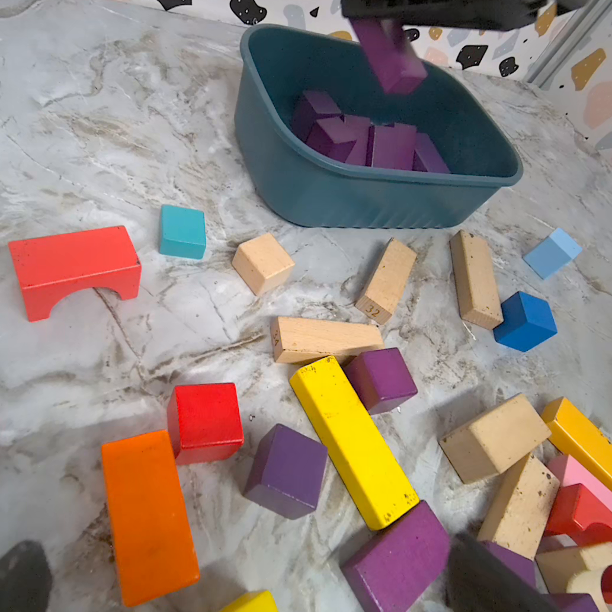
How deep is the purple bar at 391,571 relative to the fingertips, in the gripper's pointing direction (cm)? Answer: Approximately 6.0 cm.
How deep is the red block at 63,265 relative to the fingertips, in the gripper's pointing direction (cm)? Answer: Approximately 12.5 cm.
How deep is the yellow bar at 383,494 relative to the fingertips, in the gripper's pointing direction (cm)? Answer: Approximately 8.8 cm.
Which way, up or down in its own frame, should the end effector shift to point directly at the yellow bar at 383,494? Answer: In the end effector's frame, the vertical direction toward the yellow bar at 383,494 is down.
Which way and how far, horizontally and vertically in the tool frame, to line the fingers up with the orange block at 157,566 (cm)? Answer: It's 3.4 cm to the left and 5.3 cm down in the gripper's frame.
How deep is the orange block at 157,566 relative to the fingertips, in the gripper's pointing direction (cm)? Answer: Approximately 3.3 cm.
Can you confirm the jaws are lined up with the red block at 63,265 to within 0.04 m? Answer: No.
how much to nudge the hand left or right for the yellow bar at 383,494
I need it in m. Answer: I'd say 0.070 m to the right.
